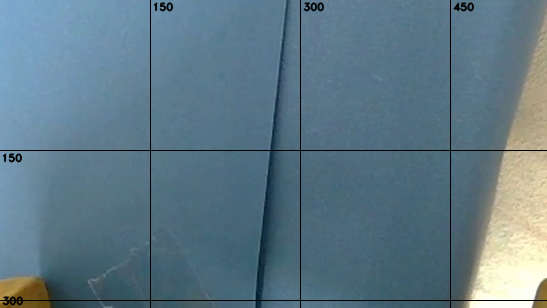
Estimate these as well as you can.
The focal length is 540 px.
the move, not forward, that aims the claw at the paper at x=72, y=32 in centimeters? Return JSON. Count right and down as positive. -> {"right_cm": -3.5, "down_cm": -4.5}
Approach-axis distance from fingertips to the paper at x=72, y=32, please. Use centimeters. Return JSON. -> {"value_cm": 1.4}
